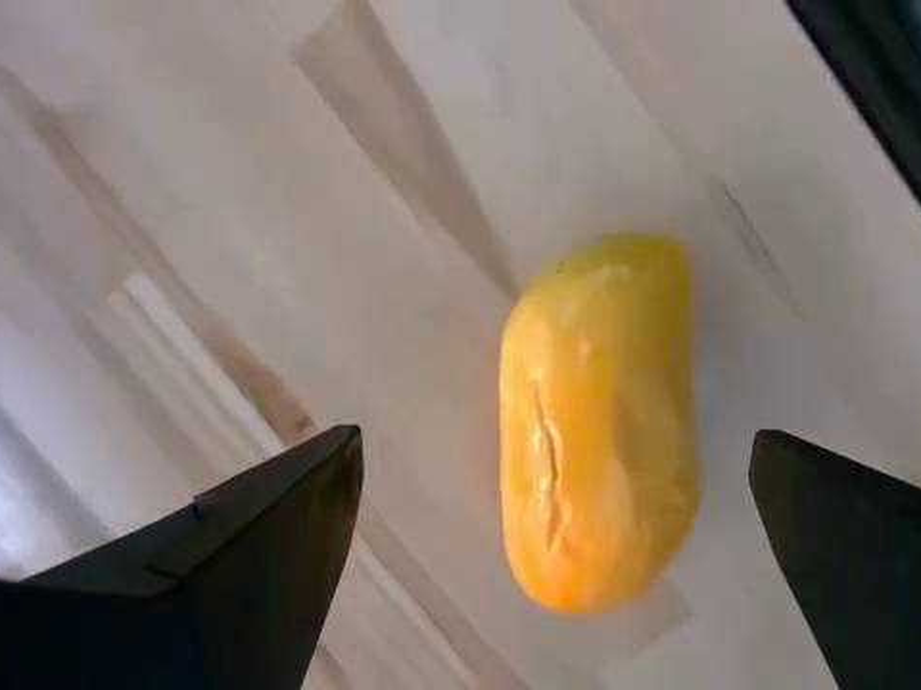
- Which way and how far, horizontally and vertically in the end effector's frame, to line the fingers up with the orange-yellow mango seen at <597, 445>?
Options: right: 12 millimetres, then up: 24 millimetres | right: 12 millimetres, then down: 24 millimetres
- right: 12 millimetres, then down: 24 millimetres
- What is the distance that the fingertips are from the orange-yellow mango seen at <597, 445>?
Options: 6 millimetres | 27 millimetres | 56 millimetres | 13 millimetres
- 56 millimetres
